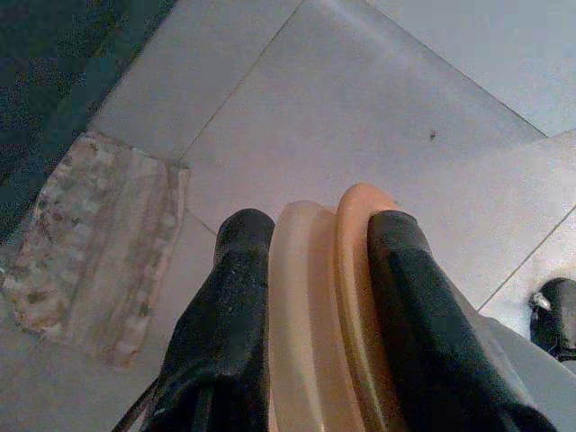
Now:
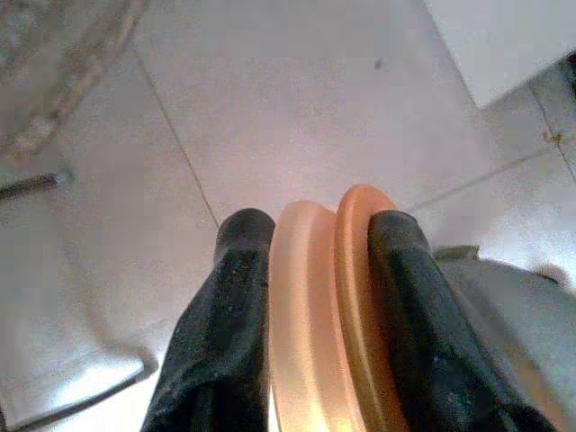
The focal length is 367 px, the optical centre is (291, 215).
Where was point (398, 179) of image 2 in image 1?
[482, 203]
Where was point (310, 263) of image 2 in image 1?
moved
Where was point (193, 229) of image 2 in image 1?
hidden
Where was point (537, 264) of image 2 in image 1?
out of view
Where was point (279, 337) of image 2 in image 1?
moved
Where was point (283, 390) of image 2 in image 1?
moved
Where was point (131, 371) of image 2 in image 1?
out of view
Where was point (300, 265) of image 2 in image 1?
moved
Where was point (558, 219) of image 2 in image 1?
out of view
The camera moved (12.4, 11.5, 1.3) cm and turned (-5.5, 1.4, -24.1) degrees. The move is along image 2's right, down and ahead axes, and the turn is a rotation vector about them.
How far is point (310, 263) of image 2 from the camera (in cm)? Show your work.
Same point in image 1: it moved, so can't triangulate
Depth ~ 9.0 cm
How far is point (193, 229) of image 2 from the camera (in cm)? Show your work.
Same point in image 1: hidden, so can't triangulate
Depth ~ 68.3 cm
